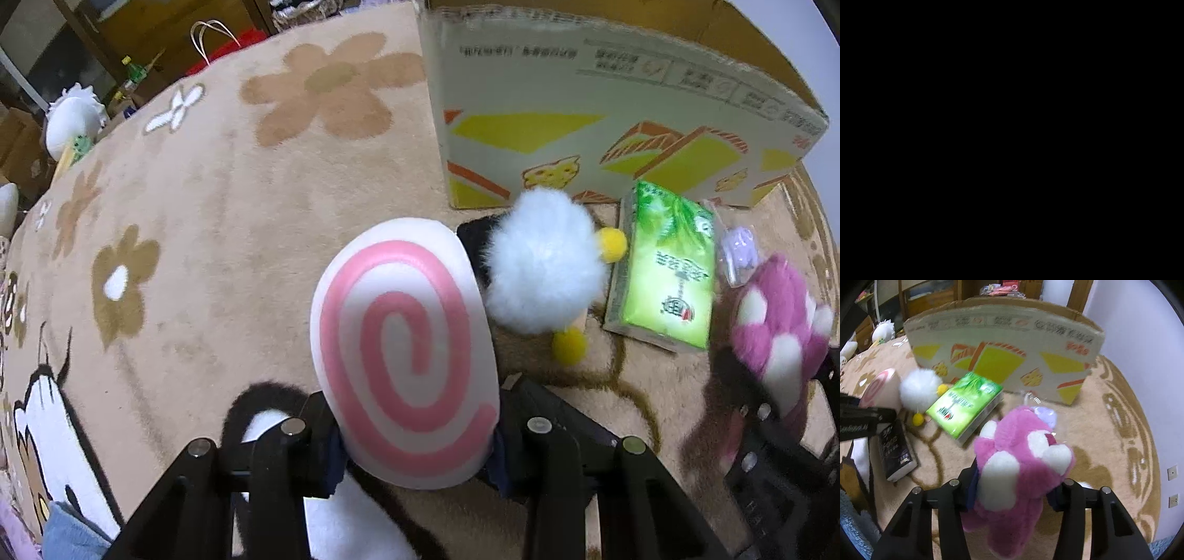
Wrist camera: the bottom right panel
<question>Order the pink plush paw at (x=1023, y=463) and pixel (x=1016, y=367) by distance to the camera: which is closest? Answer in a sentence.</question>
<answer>In this photo, of the pink plush paw at (x=1023, y=463) and pixel (x=1016, y=367), the one closer to the camera is the pink plush paw at (x=1023, y=463).</answer>
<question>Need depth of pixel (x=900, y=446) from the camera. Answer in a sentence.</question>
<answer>From the viewpoint of this photo, pixel (x=900, y=446) is 4.1 inches away.</answer>
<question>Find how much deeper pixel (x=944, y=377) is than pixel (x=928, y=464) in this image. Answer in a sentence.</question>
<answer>How much farther pixel (x=944, y=377) is than pixel (x=928, y=464) from the camera: 2.0 inches.</answer>
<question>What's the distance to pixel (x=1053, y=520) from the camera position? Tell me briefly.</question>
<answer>The scene depth at pixel (x=1053, y=520) is 4.1 inches.</answer>
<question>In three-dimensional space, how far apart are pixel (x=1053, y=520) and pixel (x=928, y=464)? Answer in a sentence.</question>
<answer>Measured point to point, pixel (x=1053, y=520) and pixel (x=928, y=464) are 5.7 inches apart.</answer>
